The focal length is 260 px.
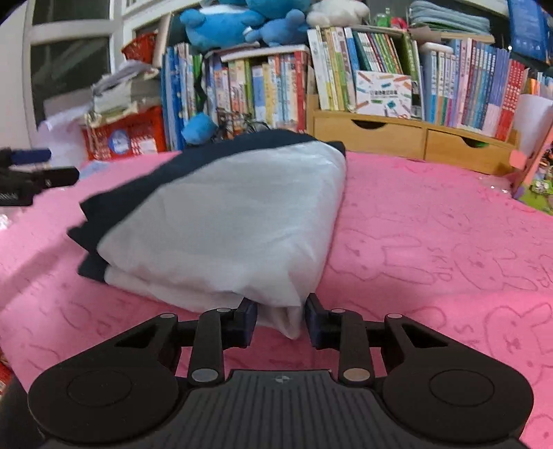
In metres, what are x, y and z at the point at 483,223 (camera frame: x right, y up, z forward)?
(0.261, 0.019, 0.261)

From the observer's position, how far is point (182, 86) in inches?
20.11

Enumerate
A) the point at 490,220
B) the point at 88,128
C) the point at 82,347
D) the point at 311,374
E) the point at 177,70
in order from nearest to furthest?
the point at 311,374, the point at 82,347, the point at 490,220, the point at 177,70, the point at 88,128

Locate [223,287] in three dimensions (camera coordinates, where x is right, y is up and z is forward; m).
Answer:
(-0.030, -0.025, 0.129)

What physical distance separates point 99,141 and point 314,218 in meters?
0.797

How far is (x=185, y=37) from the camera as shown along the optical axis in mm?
478

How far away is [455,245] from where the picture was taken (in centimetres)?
22.9

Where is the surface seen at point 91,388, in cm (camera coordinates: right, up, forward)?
(-4.6, -3.7, 4.2)

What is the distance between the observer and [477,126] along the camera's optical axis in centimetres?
41.7

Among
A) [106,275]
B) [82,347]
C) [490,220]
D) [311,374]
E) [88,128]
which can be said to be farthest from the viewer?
[88,128]

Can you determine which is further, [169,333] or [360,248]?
[360,248]

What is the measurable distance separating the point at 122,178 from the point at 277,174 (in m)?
0.406

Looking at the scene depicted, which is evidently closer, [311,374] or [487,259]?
[311,374]

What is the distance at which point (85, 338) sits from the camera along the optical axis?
0.144m

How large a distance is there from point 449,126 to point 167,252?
1.855 ft

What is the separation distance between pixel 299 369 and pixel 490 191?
17.25 inches

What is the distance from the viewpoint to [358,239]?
0.798 ft

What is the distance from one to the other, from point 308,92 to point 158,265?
48.7cm

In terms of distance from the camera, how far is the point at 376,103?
0.442m

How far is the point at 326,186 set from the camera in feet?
0.772

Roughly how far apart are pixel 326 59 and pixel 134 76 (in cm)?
47.0

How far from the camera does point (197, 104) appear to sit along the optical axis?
1.773ft

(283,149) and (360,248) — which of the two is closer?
(360,248)
